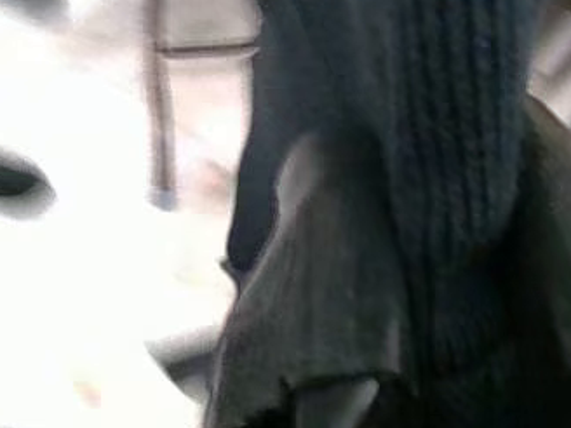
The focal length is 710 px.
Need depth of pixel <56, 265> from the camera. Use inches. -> 38.1 in.
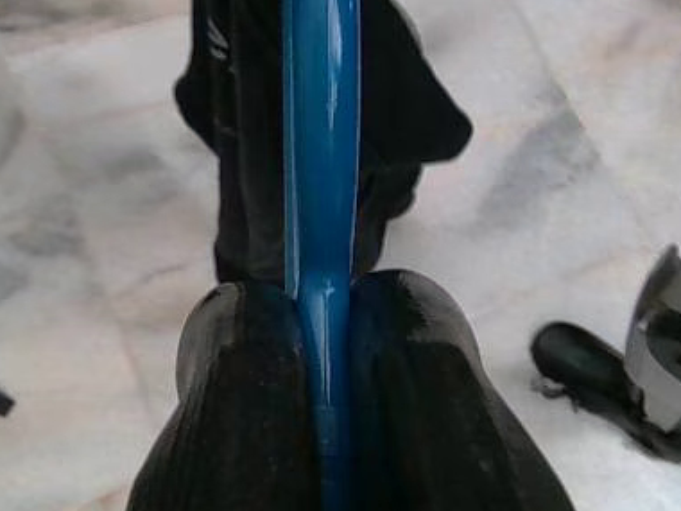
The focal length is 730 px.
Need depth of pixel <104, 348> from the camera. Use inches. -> 32.2 in.
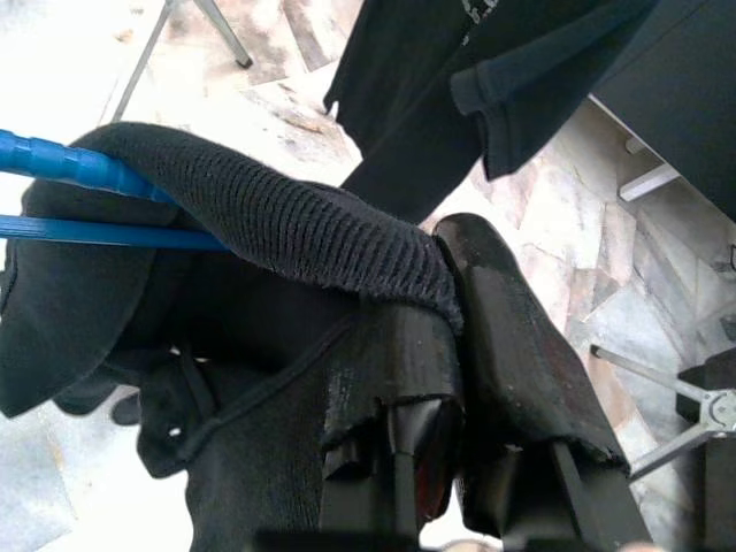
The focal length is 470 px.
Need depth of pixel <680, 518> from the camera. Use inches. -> 43.9 in.
